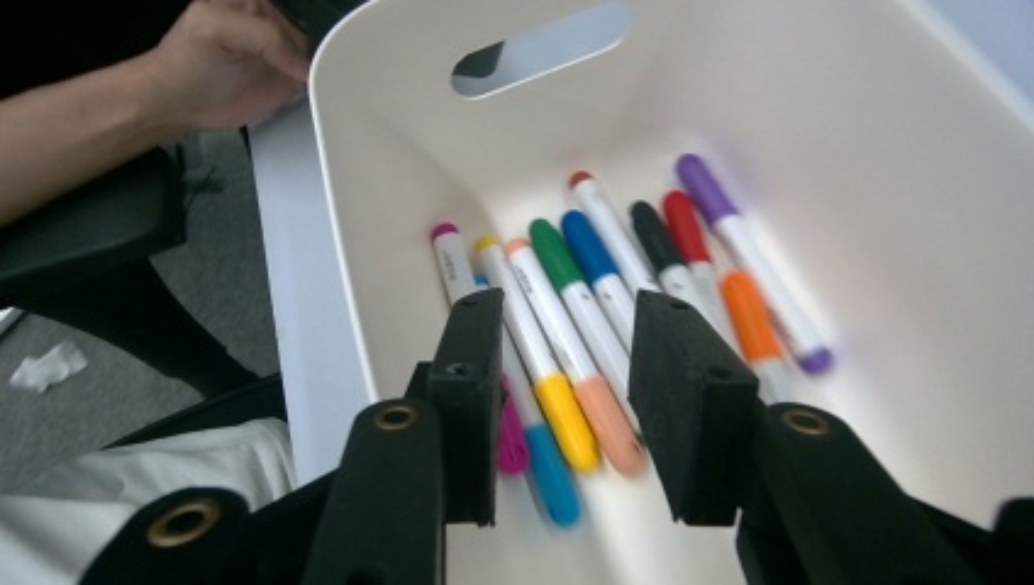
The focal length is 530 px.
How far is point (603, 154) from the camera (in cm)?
29.5
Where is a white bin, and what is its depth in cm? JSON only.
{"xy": [859, 140], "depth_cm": 20.0}
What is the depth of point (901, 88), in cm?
17.5
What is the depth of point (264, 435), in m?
0.38
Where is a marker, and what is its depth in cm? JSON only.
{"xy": [813, 357], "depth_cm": 24.2}
